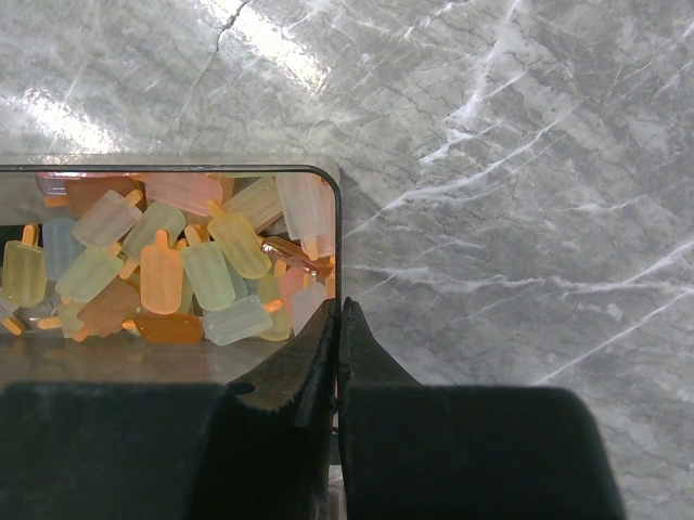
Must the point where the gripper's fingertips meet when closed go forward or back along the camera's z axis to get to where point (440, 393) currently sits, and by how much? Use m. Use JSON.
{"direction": "back", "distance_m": 0.116}

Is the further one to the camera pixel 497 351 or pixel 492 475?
pixel 497 351

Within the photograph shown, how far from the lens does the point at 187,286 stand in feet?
0.59

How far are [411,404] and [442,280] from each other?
0.15 metres

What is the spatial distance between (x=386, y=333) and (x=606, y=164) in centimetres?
11.4

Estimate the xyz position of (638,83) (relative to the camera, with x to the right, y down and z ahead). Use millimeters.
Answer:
(109, -67, 163)

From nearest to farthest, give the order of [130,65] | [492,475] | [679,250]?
1. [492,475]
2. [130,65]
3. [679,250]

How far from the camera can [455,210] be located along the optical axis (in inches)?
6.90

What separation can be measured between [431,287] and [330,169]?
6.6cm

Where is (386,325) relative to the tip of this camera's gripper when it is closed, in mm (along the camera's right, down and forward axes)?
(19, 11, 39)

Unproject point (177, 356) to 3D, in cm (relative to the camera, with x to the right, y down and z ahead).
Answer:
(-7.8, 4.3, 18.6)

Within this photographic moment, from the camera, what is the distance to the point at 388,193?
6.82 inches

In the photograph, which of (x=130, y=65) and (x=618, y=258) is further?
(x=618, y=258)

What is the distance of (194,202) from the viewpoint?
170 mm

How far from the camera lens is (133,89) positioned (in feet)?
0.53

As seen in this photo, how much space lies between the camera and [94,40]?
0.515 feet

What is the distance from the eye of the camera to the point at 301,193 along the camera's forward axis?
169mm

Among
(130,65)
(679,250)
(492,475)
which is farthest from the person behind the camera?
(679,250)

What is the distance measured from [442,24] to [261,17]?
0.219ft

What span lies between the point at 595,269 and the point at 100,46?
0.22 m

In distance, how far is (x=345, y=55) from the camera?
0.16m

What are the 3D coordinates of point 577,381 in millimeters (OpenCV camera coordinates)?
(103, 58, 197)

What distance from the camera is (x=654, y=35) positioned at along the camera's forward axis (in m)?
0.16

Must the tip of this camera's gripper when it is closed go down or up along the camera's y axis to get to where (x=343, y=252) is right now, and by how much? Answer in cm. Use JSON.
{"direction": "up", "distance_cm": 2.0}

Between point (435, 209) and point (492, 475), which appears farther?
point (435, 209)

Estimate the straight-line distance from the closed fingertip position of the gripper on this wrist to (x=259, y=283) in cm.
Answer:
4.4

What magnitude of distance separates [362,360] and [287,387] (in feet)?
0.07
